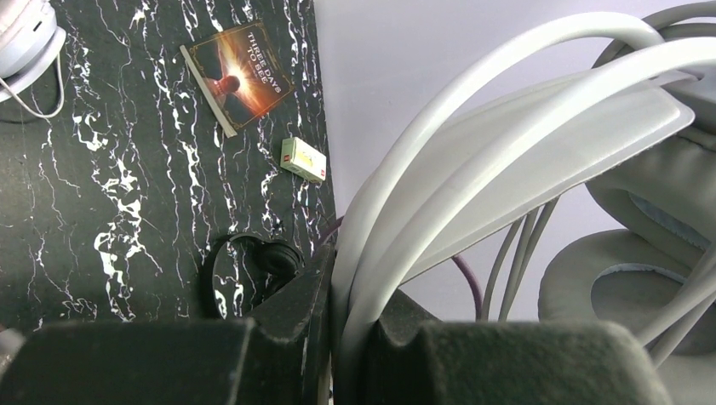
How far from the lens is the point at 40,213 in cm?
35.2

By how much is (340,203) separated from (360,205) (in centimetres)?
81.0

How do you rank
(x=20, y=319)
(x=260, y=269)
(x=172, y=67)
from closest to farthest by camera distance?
1. (x=20, y=319)
2. (x=172, y=67)
3. (x=260, y=269)

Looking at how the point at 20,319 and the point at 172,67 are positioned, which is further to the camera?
the point at 172,67

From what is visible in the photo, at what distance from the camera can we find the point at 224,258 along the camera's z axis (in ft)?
1.83

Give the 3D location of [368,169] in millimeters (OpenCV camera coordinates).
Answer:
(24, -77, 875)

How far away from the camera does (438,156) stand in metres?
0.09

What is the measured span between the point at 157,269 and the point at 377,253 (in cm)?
45.7

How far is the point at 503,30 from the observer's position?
743 millimetres

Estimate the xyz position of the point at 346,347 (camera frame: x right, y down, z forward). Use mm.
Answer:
(-3, 33, 84)

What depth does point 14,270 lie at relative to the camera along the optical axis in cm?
33.1

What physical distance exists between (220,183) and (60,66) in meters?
0.24

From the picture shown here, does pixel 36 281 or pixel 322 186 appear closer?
pixel 36 281

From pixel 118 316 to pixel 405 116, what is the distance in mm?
654

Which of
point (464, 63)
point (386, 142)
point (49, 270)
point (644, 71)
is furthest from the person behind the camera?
point (386, 142)

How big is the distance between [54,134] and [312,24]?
63.8 cm

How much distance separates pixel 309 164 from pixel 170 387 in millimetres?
716

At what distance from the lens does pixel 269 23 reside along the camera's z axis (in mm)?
717

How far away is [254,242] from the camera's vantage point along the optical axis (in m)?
0.61

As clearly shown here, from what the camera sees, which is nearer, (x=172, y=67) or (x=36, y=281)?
(x=36, y=281)

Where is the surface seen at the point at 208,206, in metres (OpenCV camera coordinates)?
(-0.223, 0.006, 0.541)

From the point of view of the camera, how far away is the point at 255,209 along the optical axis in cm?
63.3

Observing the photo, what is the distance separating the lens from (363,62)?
87.1 cm
